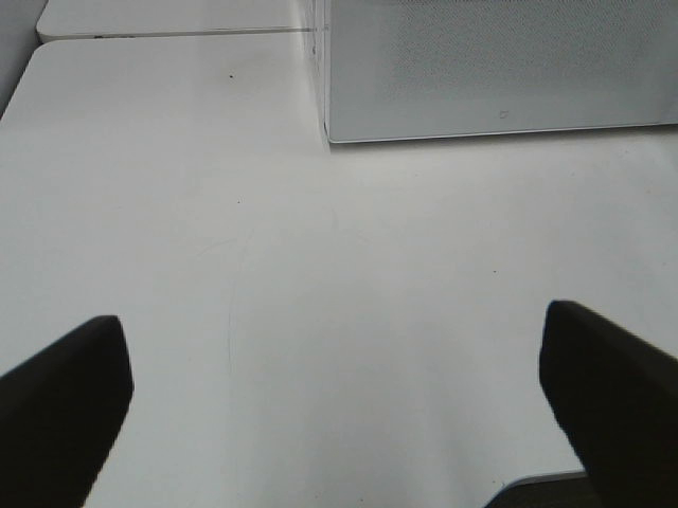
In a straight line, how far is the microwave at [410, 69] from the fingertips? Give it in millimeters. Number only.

421

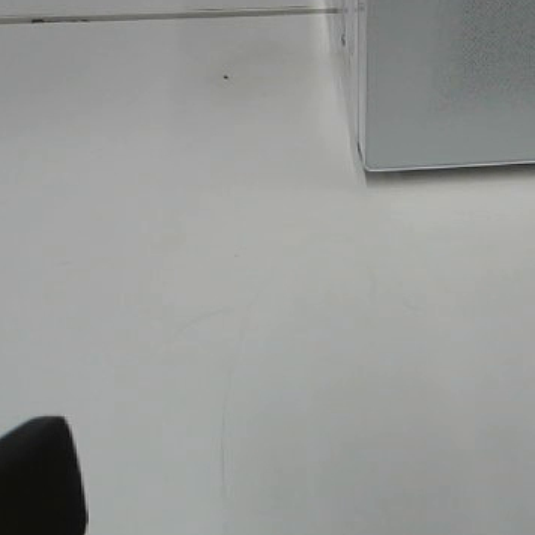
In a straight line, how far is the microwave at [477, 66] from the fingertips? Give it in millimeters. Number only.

421

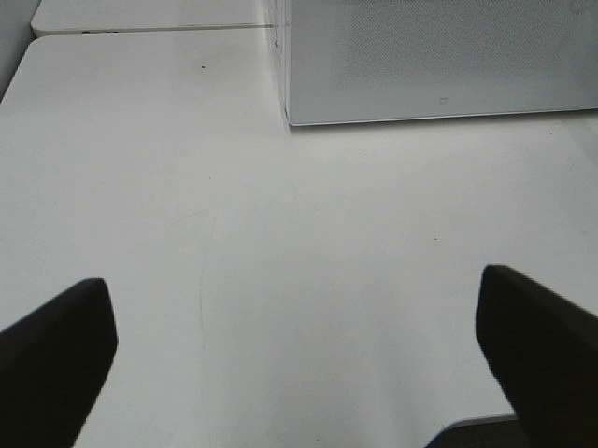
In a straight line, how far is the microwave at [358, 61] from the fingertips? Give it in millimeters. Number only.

421

